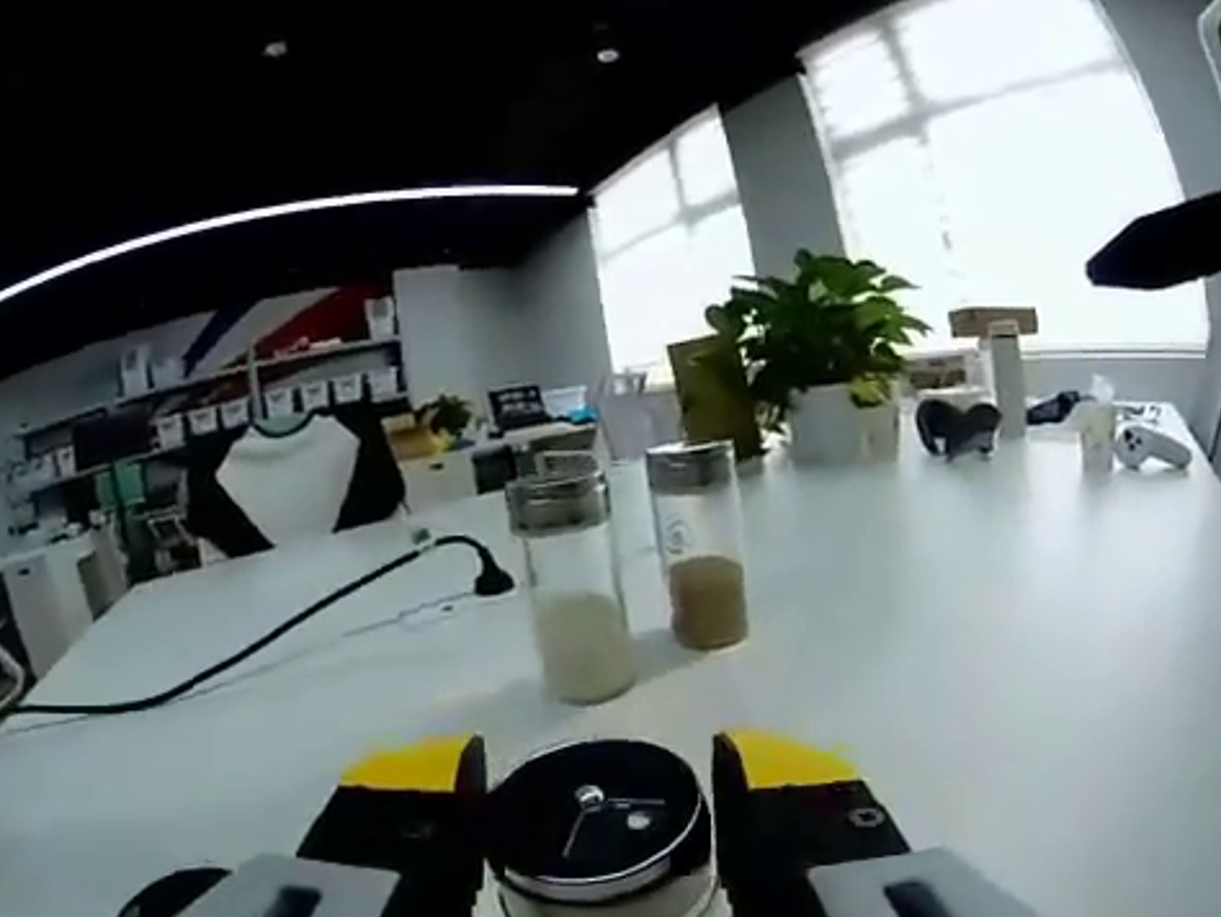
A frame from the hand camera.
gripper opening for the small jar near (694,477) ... 5 centimeters
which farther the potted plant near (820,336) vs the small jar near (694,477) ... The potted plant
